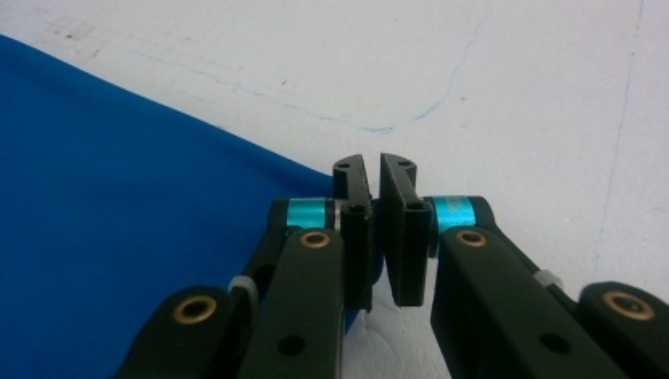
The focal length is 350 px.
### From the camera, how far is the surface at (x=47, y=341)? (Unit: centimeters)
approximately 11.8 cm

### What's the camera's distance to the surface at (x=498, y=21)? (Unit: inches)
approximately 7.3 in

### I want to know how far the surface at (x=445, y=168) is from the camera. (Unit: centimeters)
approximately 14.0 cm

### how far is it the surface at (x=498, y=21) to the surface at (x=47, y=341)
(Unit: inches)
approximately 9.5 in

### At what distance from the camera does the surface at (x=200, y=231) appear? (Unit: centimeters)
approximately 13.5 cm

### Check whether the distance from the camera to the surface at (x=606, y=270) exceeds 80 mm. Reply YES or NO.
YES

